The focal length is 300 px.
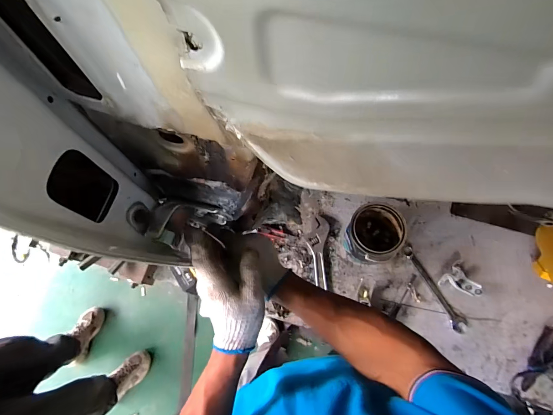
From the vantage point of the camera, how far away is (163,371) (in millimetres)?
1445

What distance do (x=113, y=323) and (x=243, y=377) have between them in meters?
1.085

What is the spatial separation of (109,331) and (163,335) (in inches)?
9.60

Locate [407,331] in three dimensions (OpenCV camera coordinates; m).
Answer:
(0.174, 0.164, 0.375)

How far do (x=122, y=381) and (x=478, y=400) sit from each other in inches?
57.37

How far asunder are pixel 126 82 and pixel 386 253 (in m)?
0.758

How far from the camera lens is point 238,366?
37.4cm

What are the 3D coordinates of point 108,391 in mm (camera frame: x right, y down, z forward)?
(-646, 715, 1160)

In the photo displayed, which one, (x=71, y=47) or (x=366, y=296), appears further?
(x=366, y=296)

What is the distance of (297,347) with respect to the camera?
126.7cm

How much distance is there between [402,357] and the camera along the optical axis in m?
0.359

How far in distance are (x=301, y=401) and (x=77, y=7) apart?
0.409m

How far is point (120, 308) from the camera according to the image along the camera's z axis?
57.83 inches

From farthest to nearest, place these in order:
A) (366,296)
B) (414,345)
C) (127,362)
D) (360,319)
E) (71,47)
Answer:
1. (127,362)
2. (366,296)
3. (360,319)
4. (414,345)
5. (71,47)

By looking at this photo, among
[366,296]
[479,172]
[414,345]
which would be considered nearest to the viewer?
[479,172]

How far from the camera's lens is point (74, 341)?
1.298m

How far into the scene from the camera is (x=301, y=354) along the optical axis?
125.7cm

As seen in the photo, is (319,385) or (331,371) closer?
(319,385)

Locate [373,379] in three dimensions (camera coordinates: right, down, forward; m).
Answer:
(0.133, 0.234, 0.388)

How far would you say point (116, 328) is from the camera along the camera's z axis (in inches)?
57.15

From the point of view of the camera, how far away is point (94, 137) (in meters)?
0.280

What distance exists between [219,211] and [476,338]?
34.94 inches

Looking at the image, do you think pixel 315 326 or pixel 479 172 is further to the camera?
pixel 315 326
